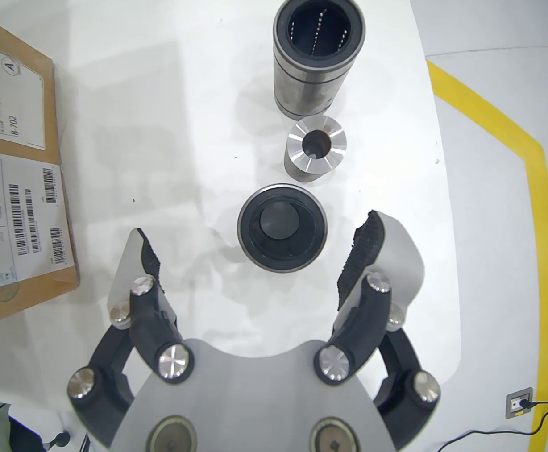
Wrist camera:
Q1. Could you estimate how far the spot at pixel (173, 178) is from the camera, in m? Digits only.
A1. 0.189

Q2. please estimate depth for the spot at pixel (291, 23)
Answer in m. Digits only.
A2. 0.114

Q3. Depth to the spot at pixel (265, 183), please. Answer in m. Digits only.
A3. 0.187

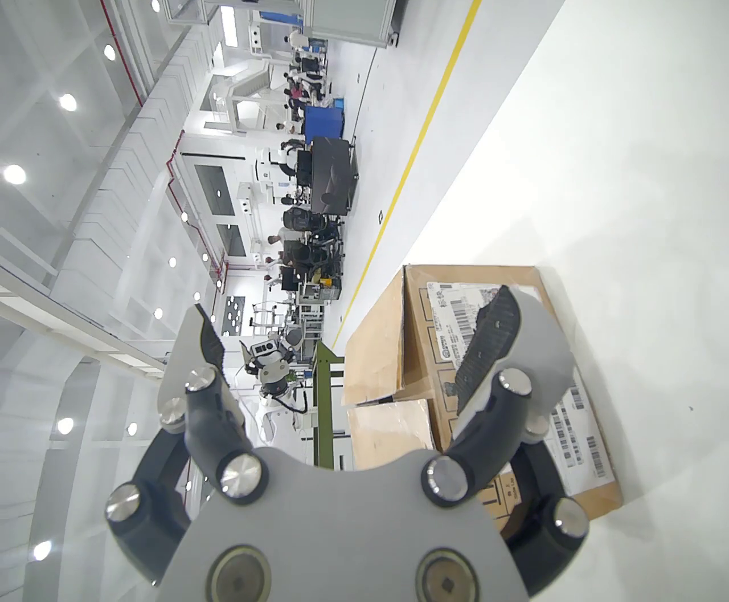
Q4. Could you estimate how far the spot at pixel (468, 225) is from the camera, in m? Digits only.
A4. 0.418

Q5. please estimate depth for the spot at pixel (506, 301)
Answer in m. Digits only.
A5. 0.088

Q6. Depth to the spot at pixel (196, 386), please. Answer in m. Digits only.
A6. 0.075

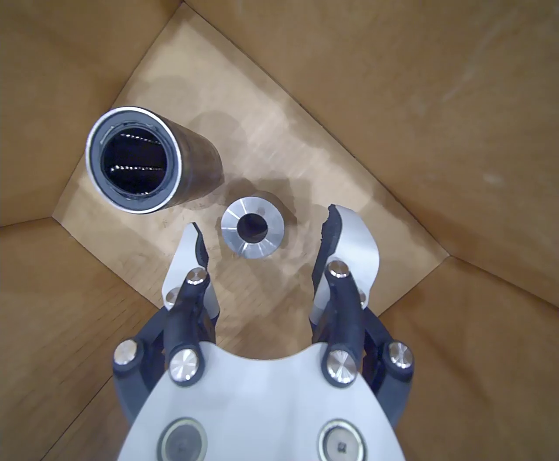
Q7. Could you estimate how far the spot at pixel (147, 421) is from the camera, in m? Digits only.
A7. 0.049

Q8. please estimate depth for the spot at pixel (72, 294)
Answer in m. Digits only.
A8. 0.150

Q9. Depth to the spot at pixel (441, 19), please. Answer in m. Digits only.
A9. 0.038

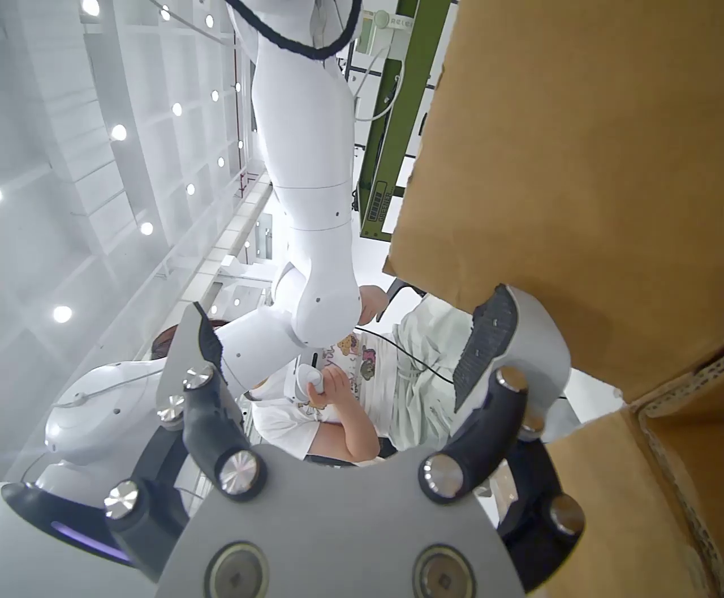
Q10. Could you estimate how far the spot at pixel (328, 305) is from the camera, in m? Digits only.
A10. 0.356

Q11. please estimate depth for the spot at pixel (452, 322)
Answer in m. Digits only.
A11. 0.511

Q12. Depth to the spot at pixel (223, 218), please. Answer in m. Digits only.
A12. 6.276

